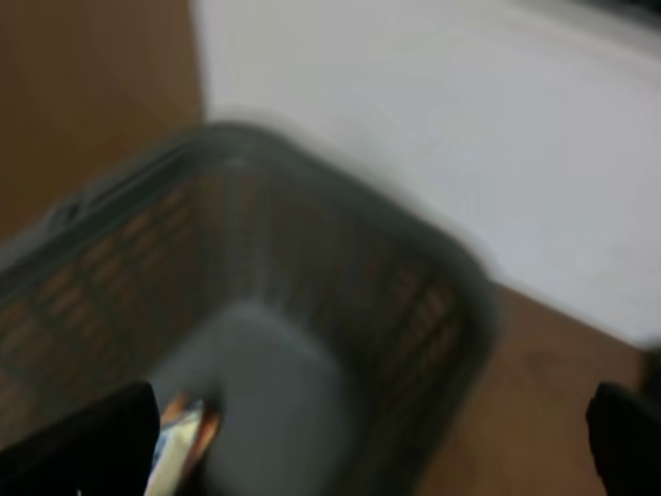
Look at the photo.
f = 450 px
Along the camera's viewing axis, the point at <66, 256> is 0.334 meters out.
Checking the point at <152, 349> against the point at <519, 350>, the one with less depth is the point at <152, 349>.
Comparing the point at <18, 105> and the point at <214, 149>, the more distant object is the point at <18, 105>.
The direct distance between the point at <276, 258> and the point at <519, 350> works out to 0.365 meters.
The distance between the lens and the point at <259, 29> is 0.573 meters.
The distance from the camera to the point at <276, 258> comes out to 0.478 meters.
